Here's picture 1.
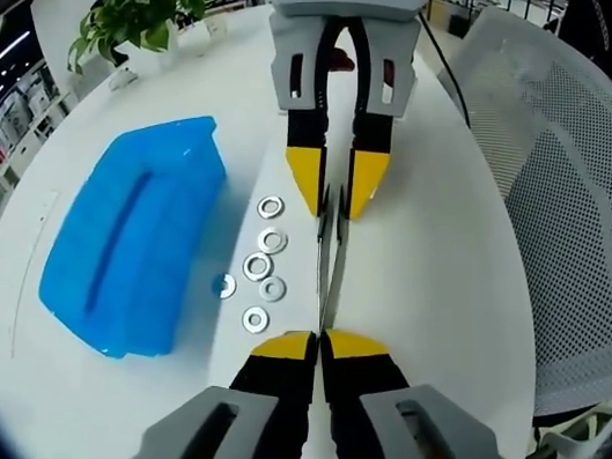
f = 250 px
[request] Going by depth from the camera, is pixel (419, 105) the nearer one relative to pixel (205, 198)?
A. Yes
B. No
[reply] B
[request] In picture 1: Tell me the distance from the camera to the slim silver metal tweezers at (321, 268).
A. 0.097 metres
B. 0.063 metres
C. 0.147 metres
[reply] C
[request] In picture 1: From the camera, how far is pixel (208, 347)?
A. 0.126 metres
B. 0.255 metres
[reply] A
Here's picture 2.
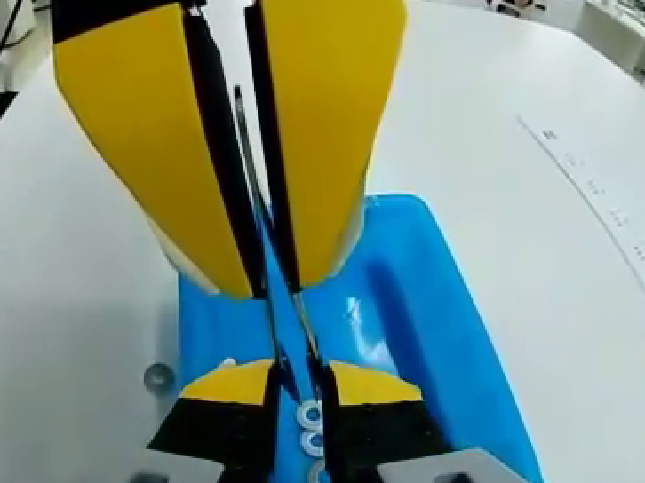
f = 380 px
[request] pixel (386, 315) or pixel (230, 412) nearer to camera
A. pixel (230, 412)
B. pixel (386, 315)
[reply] A
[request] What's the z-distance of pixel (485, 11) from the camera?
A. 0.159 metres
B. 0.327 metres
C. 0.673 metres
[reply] C
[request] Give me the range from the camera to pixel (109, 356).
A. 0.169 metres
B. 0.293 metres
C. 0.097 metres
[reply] A
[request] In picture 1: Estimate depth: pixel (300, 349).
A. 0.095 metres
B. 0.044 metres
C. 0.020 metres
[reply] A
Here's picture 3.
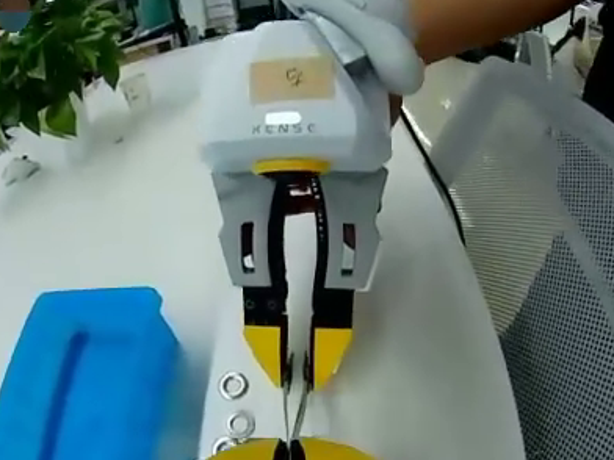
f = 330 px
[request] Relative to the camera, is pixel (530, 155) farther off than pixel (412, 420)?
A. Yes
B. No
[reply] A
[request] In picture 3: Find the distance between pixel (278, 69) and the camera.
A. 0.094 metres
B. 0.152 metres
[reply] A
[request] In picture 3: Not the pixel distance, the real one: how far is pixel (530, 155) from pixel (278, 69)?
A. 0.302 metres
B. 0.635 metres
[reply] A
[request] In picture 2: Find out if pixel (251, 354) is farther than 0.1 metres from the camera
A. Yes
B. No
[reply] A
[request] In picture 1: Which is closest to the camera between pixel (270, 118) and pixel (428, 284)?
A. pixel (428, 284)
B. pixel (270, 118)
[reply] A
